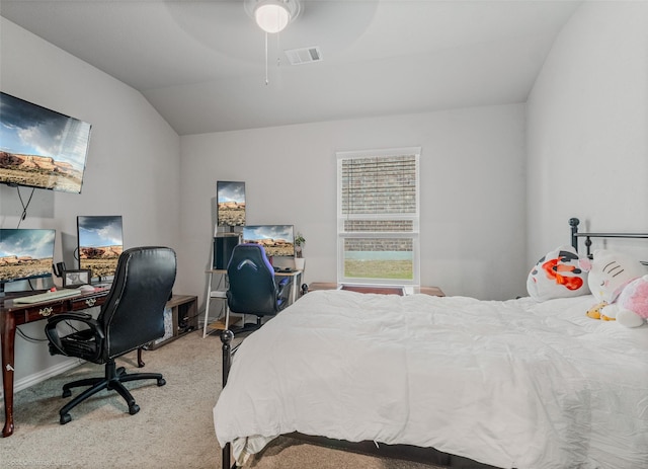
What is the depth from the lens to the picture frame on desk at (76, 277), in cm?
250.2
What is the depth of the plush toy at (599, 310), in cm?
147.3
